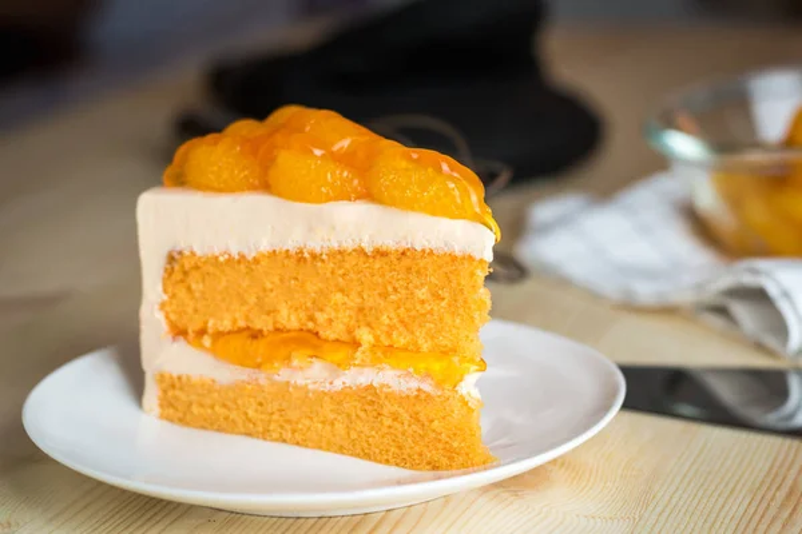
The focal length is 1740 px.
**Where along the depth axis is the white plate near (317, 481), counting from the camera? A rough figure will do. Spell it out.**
fifty centimetres

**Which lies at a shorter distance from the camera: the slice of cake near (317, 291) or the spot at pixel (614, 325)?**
the slice of cake near (317, 291)

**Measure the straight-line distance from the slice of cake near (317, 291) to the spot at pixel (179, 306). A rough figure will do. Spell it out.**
five centimetres

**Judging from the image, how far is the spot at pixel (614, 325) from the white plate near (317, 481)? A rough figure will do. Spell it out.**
nineteen centimetres

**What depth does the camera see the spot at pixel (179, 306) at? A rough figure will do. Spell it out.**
fifty-four centimetres

